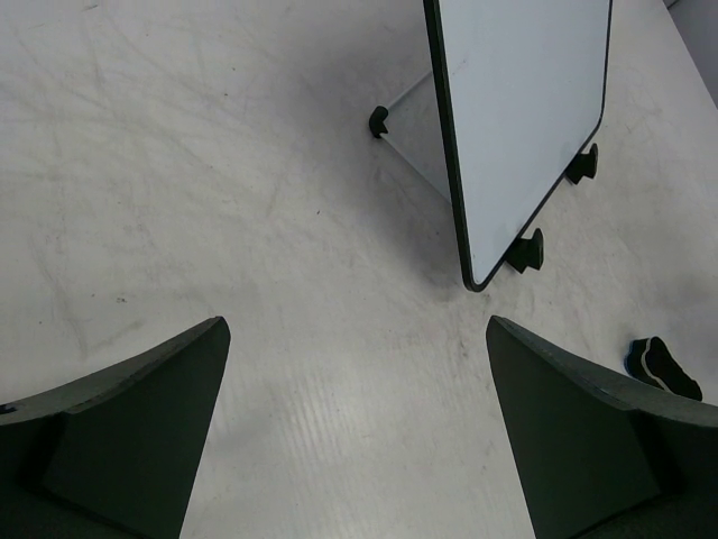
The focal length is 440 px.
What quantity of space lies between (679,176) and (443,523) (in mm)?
517

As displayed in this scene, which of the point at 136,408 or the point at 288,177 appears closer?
the point at 136,408

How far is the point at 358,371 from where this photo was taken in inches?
10.19

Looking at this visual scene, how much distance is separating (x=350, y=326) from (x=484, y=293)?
115 millimetres

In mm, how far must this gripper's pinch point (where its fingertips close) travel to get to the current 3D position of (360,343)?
118

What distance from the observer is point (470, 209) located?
25.7 cm

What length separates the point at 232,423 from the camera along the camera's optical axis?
0.716 feet

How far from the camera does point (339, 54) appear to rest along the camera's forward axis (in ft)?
1.111

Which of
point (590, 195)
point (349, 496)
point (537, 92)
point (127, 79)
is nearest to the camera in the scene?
point (349, 496)

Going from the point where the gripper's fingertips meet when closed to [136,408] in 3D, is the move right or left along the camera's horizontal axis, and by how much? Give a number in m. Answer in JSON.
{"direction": "left", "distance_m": 0.044}

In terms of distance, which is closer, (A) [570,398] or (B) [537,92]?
(A) [570,398]

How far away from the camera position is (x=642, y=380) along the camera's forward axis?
36.3cm

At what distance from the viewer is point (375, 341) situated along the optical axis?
0.270m

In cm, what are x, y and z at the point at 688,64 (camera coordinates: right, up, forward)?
(51.0, 33.0, 68.1)

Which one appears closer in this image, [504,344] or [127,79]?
[504,344]

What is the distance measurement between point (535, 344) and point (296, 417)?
15.4cm

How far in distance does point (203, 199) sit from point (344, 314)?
106 millimetres

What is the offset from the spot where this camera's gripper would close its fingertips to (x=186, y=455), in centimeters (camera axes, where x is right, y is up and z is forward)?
(-4.4, -3.0, -3.4)

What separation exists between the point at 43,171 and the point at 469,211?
0.226 meters

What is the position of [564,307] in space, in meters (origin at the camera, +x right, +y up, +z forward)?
(0.167, -0.025, 0.361)

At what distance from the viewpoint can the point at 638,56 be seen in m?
0.602

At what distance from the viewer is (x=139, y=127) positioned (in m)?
0.247

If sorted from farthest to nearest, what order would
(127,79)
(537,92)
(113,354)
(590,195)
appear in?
(590,195) → (537,92) → (127,79) → (113,354)

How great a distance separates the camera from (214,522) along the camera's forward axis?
201 mm

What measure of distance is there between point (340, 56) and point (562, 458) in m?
0.327

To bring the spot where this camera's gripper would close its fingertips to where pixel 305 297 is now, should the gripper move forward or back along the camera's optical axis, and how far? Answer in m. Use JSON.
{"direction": "forward", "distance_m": 0.110}

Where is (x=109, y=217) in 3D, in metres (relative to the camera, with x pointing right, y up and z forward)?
(-0.130, 0.030, 0.224)
